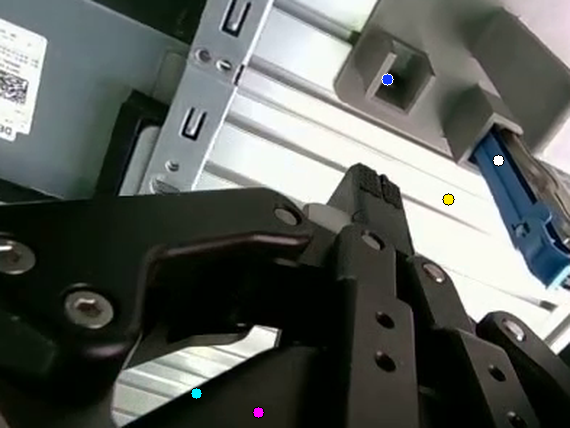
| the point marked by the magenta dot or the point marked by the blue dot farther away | The point marked by the blue dot |
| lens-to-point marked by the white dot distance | 30.9 cm |
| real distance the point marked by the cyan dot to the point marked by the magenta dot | 0.9 cm |
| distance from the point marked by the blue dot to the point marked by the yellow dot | 11.1 cm |
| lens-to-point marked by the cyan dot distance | 7.5 cm |
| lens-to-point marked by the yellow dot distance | 40.0 cm |
